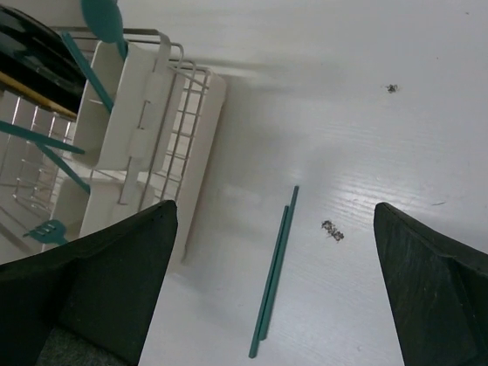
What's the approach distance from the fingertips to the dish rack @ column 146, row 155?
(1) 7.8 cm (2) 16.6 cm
2
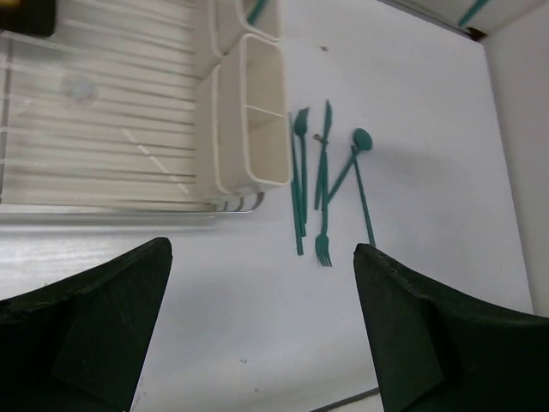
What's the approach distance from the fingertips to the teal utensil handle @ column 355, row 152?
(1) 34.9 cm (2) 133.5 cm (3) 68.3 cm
1
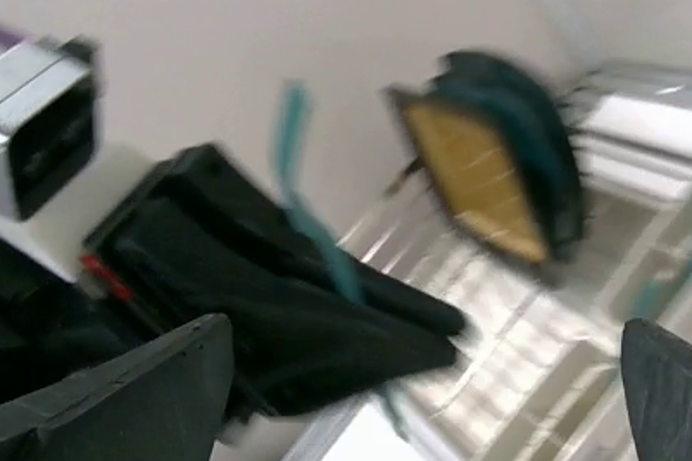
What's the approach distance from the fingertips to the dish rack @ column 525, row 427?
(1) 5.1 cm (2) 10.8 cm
2
